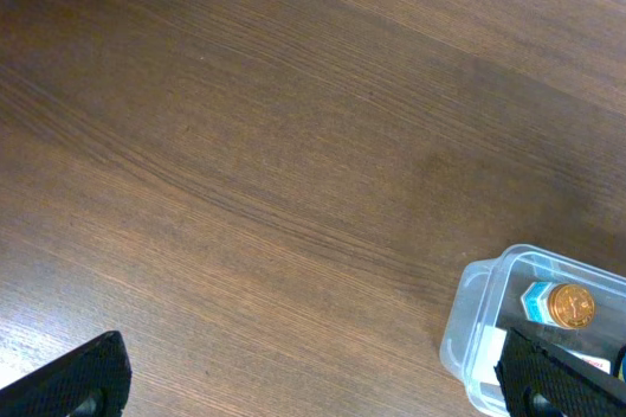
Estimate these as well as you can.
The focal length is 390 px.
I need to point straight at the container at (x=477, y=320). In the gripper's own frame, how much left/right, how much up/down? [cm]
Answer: right by 12.5 cm, then down by 13.6 cm
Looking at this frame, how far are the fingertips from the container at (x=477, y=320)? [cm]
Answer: approx. 24.7 cm
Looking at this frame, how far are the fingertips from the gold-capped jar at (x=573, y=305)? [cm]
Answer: approx. 33.7 cm
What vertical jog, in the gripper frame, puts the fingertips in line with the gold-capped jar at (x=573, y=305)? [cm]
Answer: down by 15.0 cm
